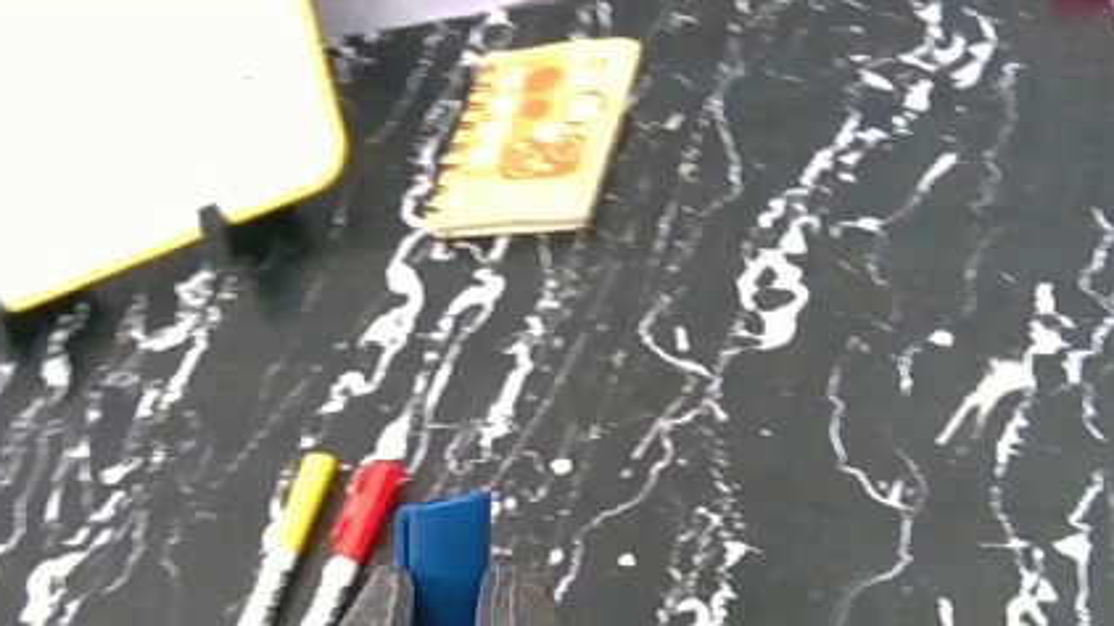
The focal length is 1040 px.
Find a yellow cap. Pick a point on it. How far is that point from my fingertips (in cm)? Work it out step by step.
Where the fingertips would meet: at (457, 586), depth ≈ 14.9 cm
Yellow cap: at (310, 487), depth ≈ 41.9 cm
Forward = object depth - fingertip depth = 41.9 - 14.9 = 27.0 cm
Right of the fingertips ≈ -7.4 cm
Down from the fingertips ≈ -1.0 cm
Straight-line distance = √(forward² + right² + down²) = √(27.0² + (-7.4)² + (-1.0)²) = 28.0 cm
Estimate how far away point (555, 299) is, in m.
0.422
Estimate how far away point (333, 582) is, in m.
0.393
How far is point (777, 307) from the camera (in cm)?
37.1
